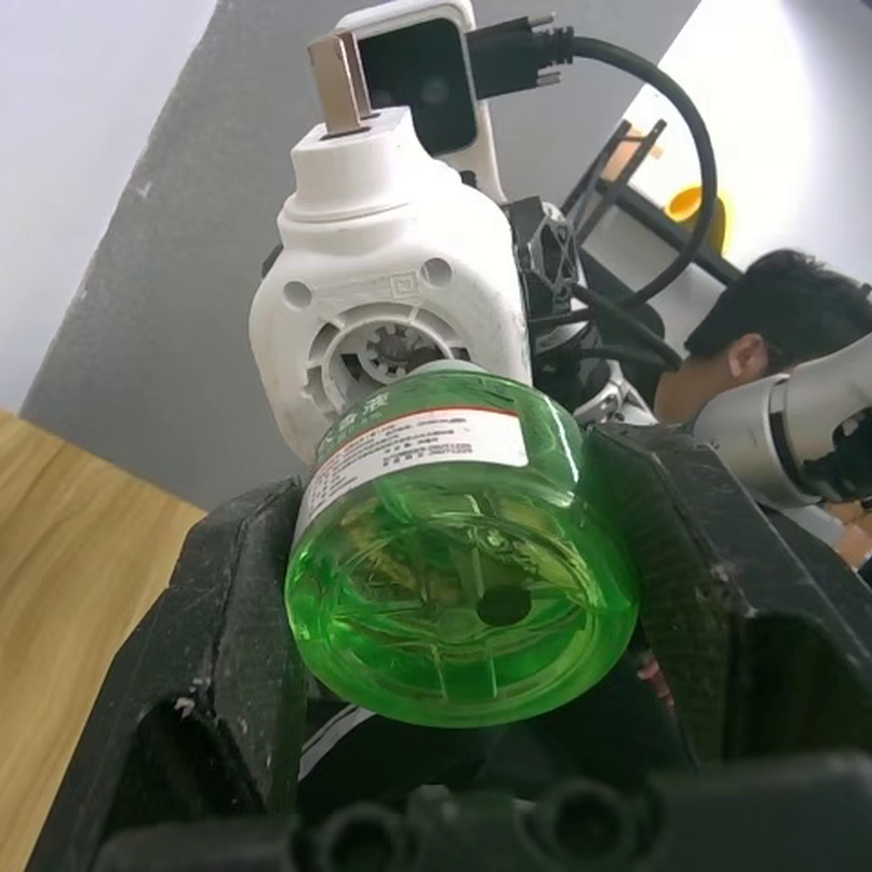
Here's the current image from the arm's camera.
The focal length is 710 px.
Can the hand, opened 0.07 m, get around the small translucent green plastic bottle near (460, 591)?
Yep.

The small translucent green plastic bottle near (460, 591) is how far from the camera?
Depth: 91 mm.

